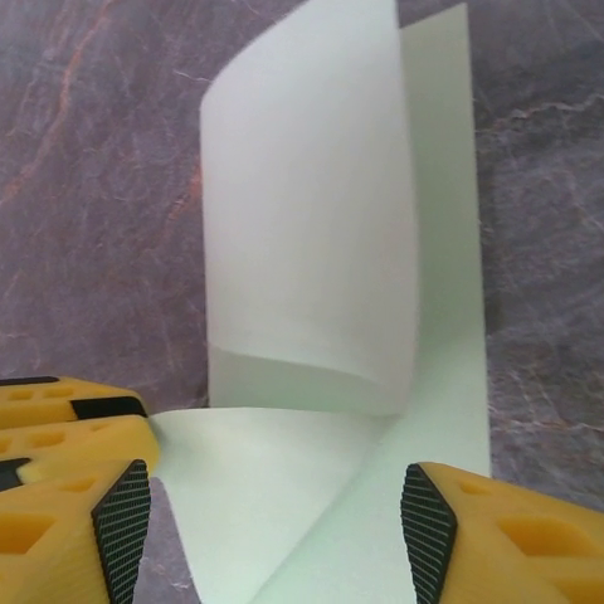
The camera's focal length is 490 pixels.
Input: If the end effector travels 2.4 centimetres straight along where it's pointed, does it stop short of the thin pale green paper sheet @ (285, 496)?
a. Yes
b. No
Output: a. Yes
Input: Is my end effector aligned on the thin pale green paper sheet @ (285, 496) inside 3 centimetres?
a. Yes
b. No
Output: b. No
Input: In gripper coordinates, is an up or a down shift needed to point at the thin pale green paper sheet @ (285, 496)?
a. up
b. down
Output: b. down
